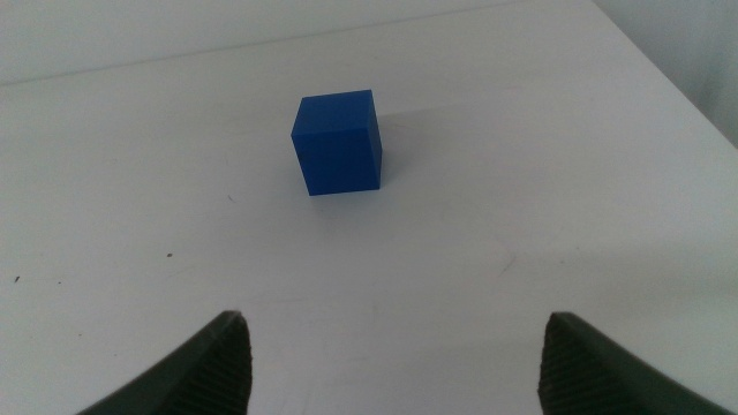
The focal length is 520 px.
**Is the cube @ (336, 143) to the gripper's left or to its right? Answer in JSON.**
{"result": "left"}

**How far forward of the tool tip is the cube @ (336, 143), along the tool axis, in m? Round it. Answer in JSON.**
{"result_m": 0.23}

